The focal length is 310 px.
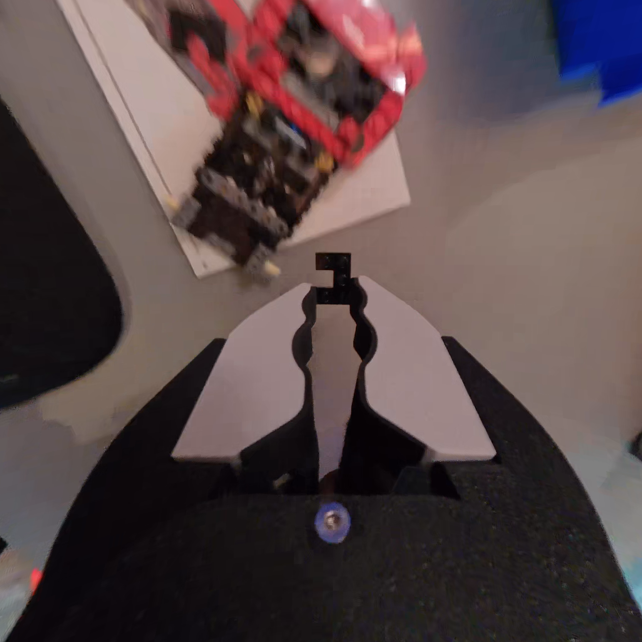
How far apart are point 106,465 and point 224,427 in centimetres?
2.2

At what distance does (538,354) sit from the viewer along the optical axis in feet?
0.744

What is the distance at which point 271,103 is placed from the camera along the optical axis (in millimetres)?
136

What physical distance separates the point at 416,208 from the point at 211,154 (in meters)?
0.113

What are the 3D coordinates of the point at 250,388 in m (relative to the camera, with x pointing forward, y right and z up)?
(0.080, -0.017, -0.017)

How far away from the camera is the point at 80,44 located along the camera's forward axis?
0.135 metres

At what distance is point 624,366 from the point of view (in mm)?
243

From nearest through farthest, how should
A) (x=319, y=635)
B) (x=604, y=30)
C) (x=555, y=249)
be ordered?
(x=319, y=635), (x=604, y=30), (x=555, y=249)

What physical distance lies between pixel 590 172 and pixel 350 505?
24.4cm

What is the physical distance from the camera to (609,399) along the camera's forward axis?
10.00 inches

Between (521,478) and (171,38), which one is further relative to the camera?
(171,38)

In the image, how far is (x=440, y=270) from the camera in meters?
0.193

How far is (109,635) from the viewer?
0.043 meters

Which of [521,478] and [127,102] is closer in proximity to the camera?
[521,478]

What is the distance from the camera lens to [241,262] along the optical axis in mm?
169

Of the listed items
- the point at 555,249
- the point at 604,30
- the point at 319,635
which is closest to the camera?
the point at 319,635

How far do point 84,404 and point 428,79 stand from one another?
265mm

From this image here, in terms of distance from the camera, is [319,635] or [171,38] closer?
[319,635]

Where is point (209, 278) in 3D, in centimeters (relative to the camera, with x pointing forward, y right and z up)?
(17.7, -6.1, 2.4)

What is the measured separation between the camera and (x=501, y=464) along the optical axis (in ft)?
0.199

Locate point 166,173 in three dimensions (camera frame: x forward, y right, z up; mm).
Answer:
(155, -76, 73)

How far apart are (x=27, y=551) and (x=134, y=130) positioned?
27.6 cm

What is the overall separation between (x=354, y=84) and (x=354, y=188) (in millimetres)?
50
